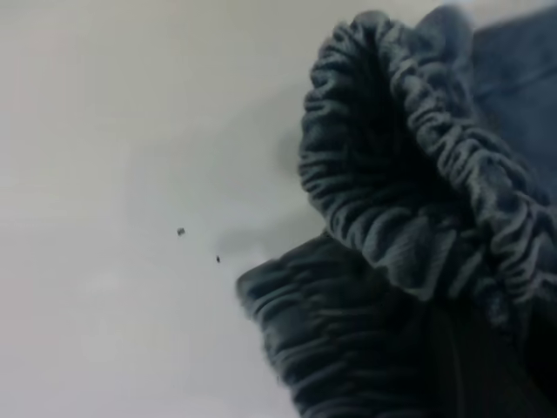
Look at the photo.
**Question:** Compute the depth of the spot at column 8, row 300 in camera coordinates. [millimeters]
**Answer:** 290mm

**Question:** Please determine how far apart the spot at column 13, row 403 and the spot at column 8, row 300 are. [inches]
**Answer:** 2.1in

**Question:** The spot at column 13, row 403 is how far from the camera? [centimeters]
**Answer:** 28.0cm

